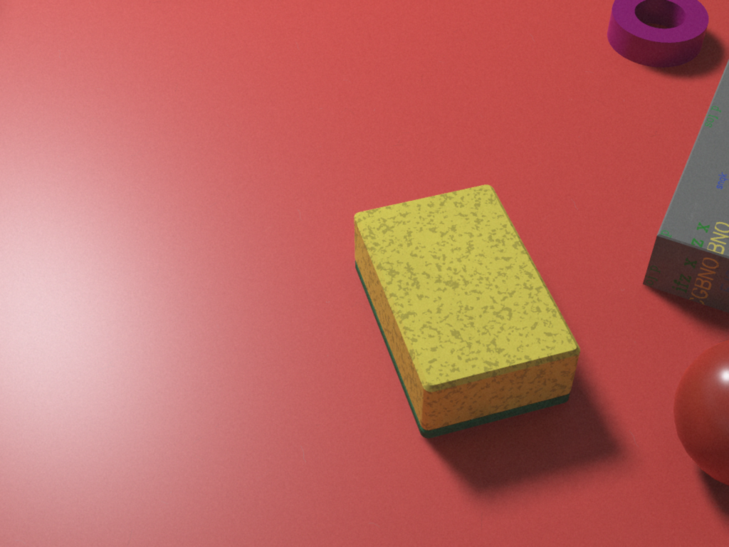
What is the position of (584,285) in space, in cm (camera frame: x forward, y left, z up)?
(55.0, -11.4, -0.6)

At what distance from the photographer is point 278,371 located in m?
0.515

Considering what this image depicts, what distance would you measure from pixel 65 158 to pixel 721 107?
371 mm

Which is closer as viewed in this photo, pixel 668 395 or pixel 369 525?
pixel 369 525

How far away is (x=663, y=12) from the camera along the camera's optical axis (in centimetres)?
69.0

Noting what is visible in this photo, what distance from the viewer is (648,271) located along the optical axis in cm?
54.1

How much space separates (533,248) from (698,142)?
10.4 cm

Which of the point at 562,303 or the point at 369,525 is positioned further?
the point at 562,303

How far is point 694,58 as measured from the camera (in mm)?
674

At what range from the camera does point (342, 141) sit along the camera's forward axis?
0.624m

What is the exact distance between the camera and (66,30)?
697 millimetres

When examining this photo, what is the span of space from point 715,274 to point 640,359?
56 mm

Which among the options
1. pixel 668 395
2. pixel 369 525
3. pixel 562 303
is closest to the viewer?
pixel 369 525

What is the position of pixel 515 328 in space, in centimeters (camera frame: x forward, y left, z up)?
(48.1, -6.8, -2.5)

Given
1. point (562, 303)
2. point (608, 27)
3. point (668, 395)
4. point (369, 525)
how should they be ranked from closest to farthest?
point (369, 525)
point (668, 395)
point (562, 303)
point (608, 27)

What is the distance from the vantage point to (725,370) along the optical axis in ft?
1.457

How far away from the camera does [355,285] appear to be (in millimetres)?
551

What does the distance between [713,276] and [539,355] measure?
11.4 centimetres

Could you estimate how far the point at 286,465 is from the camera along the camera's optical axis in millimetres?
481

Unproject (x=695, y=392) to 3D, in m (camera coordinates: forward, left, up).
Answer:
(0.450, -0.140, -0.050)

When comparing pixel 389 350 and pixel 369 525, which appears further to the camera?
pixel 389 350

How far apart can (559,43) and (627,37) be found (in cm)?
4.4

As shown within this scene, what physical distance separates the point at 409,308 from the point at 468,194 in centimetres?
8.0
